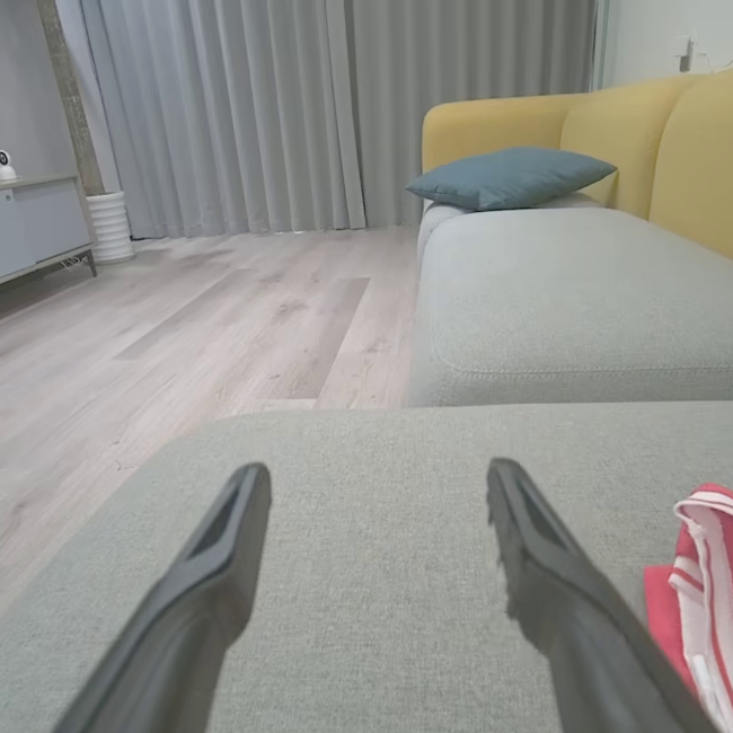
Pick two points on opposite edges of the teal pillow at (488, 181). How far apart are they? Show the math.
Actual size ~ 63.0 cm
Opposite edges: (411, 191), (612, 166)
Apparent size = sqrt((612 - 411)**2 + (191 - 166)**2) = 203 px
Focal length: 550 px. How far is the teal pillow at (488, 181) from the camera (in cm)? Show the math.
Depth = focal length * actual size / apparent size = 550 * 63.0 / 203 = 170.7 cm
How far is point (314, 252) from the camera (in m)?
3.058
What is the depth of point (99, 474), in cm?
114.3
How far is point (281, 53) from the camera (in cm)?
325.5
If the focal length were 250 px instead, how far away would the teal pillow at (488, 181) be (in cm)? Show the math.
Depth = focal length * actual size / apparent size = 250 * 63.0 / 203 = 77.6 cm
